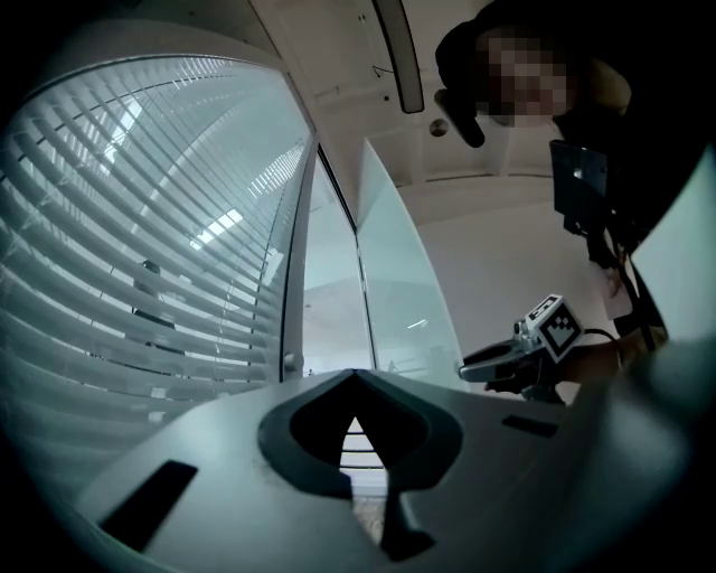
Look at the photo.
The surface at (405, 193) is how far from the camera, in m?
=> About 2.34 meters
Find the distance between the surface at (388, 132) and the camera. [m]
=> About 1.77 meters
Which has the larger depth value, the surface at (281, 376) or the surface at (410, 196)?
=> The surface at (410, 196)
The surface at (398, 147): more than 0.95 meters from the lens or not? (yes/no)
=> Yes
